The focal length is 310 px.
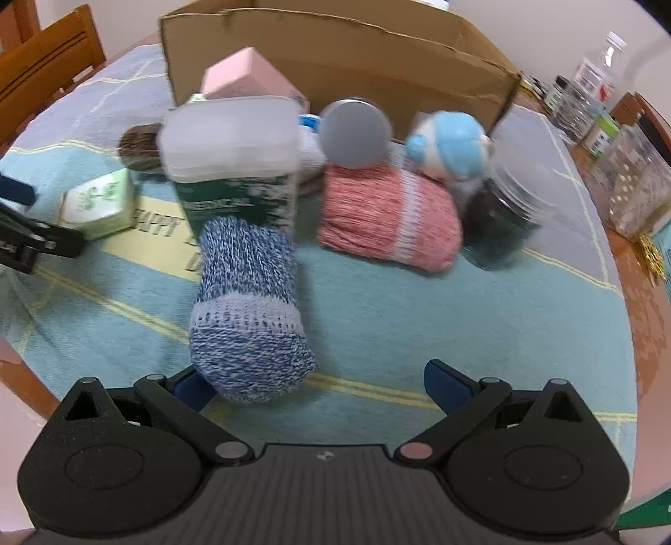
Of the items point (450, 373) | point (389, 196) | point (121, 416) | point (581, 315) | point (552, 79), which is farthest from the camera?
point (552, 79)

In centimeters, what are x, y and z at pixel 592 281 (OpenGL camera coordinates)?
(24.1, 0.5, -20.4)

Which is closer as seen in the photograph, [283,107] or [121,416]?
[121,416]

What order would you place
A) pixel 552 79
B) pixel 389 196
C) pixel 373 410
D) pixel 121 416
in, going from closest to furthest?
pixel 121 416
pixel 373 410
pixel 389 196
pixel 552 79

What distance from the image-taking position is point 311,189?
0.649 feet

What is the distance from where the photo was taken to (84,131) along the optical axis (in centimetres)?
22.2

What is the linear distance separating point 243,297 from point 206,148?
6.4 cm

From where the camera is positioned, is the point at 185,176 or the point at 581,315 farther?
the point at 581,315

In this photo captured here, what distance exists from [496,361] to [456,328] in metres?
0.033

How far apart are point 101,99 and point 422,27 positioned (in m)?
0.413

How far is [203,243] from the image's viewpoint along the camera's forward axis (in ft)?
0.467

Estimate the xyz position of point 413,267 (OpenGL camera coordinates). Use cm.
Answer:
(5.4, 1.2, -18.6)

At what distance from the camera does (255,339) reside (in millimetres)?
113

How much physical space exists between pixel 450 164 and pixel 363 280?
0.083 m

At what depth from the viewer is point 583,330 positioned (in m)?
0.180

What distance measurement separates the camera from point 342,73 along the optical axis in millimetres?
190

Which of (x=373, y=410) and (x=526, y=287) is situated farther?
(x=526, y=287)

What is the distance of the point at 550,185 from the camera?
142 millimetres

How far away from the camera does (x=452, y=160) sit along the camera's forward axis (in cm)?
15.2

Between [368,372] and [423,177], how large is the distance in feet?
0.389

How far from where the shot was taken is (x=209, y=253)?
135 millimetres

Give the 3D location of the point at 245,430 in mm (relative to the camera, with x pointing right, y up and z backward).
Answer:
(-38, -68, -133)

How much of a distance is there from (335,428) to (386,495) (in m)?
0.100
